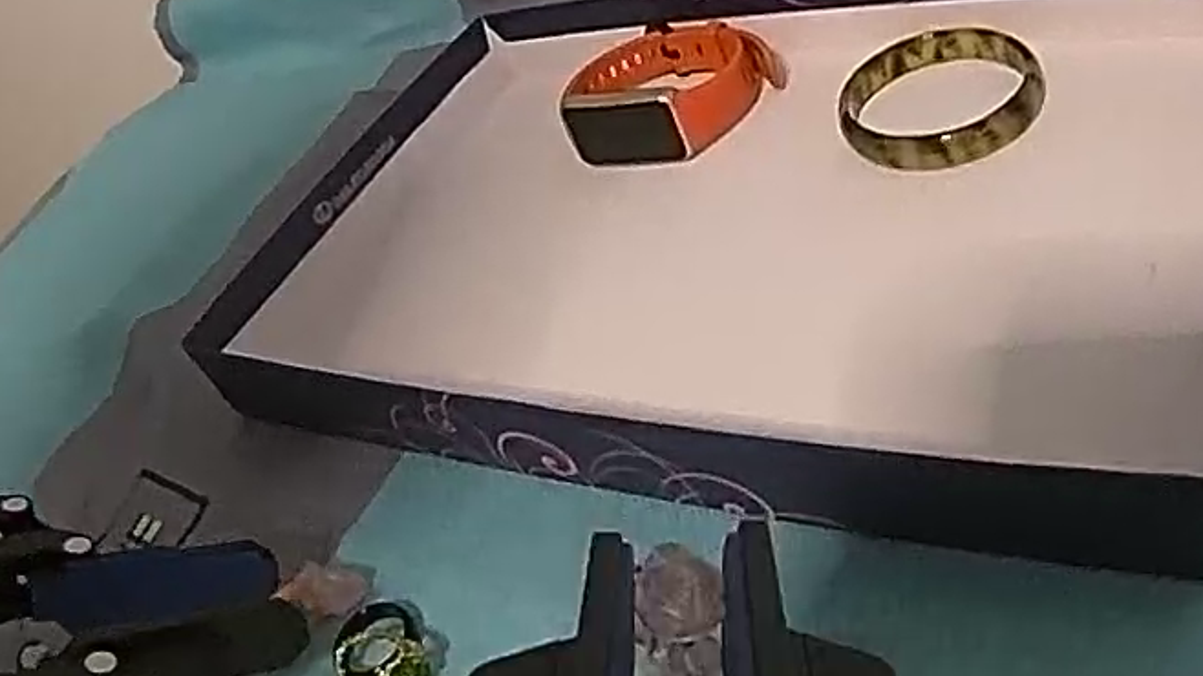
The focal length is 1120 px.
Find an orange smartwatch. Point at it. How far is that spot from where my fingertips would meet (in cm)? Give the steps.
Where the fingertips would meet: at (679, 599), depth ≈ 12.9 cm
Orange smartwatch: at (666, 94), depth ≈ 33.9 cm
Ahead = object depth - fingertip depth = 33.9 - 12.9 = 21.0 cm
Right of the fingertips ≈ -0.2 cm
Down from the fingertips ≈ -9.7 cm
Straight-line distance = sqrt(ahead^2 + right^2 + down^2) = sqrt(21.0^2 + (-0.2)^2 + (-9.7)^2) = 23.1 cm
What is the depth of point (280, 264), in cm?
36.2
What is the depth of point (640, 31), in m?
0.402
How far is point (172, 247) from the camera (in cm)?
46.1
